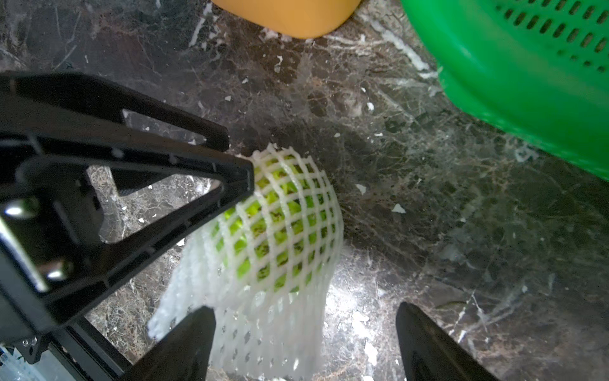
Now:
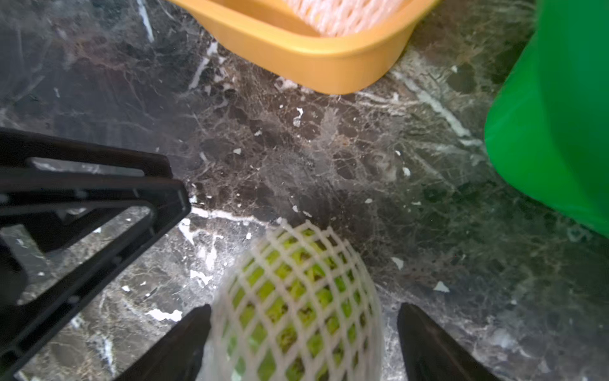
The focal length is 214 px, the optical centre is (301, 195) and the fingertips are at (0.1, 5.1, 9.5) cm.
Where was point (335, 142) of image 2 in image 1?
[309, 84]
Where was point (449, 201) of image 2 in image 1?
[408, 131]
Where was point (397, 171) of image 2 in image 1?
[362, 106]
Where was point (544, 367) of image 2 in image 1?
[487, 277]
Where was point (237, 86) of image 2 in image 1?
[227, 41]
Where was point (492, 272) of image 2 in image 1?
[444, 193]
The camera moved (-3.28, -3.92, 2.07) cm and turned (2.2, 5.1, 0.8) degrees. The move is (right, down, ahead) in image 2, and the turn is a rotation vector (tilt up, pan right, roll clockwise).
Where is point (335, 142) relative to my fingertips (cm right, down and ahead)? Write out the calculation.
In image 1: (309, 84)
Lens distortion: small, but non-square pixels can throw off triangulation
Depth: about 14.5 cm
Right of the camera: about 2.3 cm
Down from the camera: about -3.3 cm
From the fingertips = (right, down, depth) - fingertips = (2.3, -3.3, 14.5) - (0.1, 5.1, 9.5) = (2.2, -8.4, 5.0) cm
Is that point where the fingertips would close? no
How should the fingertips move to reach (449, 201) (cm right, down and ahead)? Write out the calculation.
In image 1: (408, 131)
Lens distortion: small
Without the rotation = (408, 131) rotated by (-2.2, -5.1, -0.8) degrees = (383, 141)
Parallax in x = 383 - 449 = -66 px
Pixels from centre = 383 - 301 = 82 px
Depth = (focal length * move right - pixels from centre * move ahead) / parallax = (214 * (-3.28) - 82 * 2.07) / (-66) = (-701.92 - 169.74) / (-66) = -871.66 / (-66) = 13.2 cm
Right of the camera = (x - centre x) * depth / focal length = (449 - 301) * 13.2 / 214 = 9.1 cm
Down from the camera = (y - centre y) * depth / focal length = (201 - 195) * 13.2 / 214 = 0.4 cm
From the fingertips = (right, down, depth) - fingertips = (9.1, 0.4, 13.2) - (0.1, 5.1, 9.5) = (9.0, -4.7, 3.7) cm
Is that point where the fingertips would close? no
